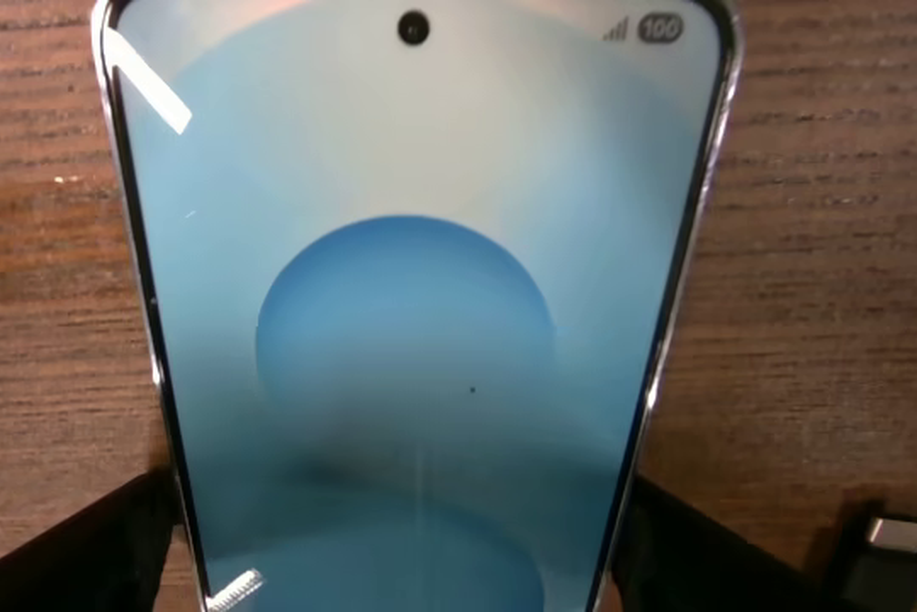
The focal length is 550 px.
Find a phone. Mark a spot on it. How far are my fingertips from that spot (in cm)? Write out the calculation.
Where the fingertips would meet: pixel (389, 502), depth ~ 9.5 cm
Phone: pixel (415, 169), depth ~ 6.6 cm
Forward = object depth - fingertip depth = 6.6 - 9.5 = -2.9 cm
Right of the fingertips ~ 0.3 cm
Down from the fingertips ~ -5.0 cm
Distance = sqrt(forward**2 + right**2 + down**2) = sqrt((-2.9)**2 + 0.3**2 + (-5.0)**2) = 5.8 cm
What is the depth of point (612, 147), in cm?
6.5
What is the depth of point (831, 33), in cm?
6.8
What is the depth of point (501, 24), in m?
0.06
